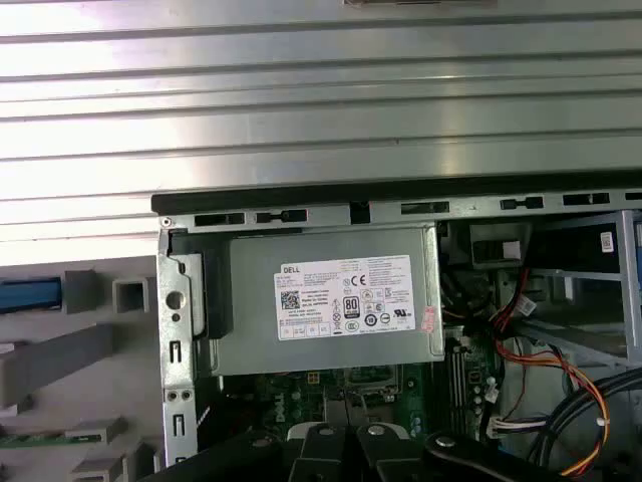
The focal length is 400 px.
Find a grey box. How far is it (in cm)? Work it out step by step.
Position in the image: (332, 301)
Opposite edges: (233, 306), (439, 291)
Apparent size = √((439 − 233)² + (306 − 291)²) = 207 px
Physical size ≈ 11.6 cm
Depth = focal length × physical size / apparent size = 400 × 11.6 / 207 = 22.4 cm
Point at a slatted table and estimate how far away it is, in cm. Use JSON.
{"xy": [322, 91], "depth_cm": 38.5}
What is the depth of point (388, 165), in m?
0.384
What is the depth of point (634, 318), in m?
0.220
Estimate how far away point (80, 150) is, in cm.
37.7
